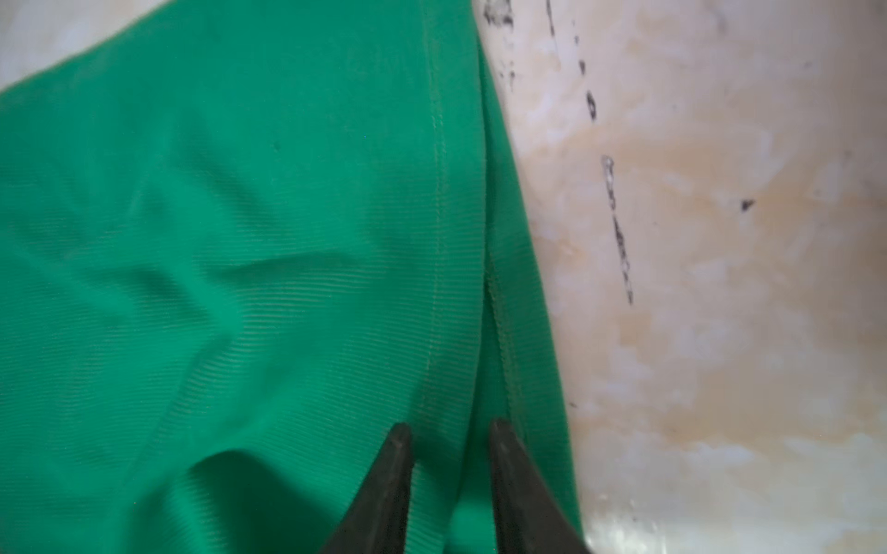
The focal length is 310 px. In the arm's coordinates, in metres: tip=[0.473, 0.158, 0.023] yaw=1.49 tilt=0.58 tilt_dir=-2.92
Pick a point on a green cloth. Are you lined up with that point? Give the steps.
Green cloth: pixel (451, 432)
Where the gripper would land: (446, 446)
Gap right in the image ≈ 0.002 m
Gap up in the image ≈ 0.004 m
Image right, in the arm's axes = (cos(yaw), sin(yaw)) = (cos(1.49), sin(1.49)) = (0.081, 0.997)
Image up, in the arm's axes = (-sin(yaw), cos(yaw)) = (-0.997, 0.081)
Move = gap right * image right + gap up * image up = 0.002 * (0.081, 0.997) + 0.004 * (-0.997, 0.081) = (-0.004, 0.002) m
Goal = tip + move = (0.473, 0.158) + (-0.004, 0.002) = (0.469, 0.160) m
Length of the move = sqrt((-0.004)^2 + 0.002^2) = 0.004 m
Lined up (within 0.02 m)? 0.004 < 0.02, so yes
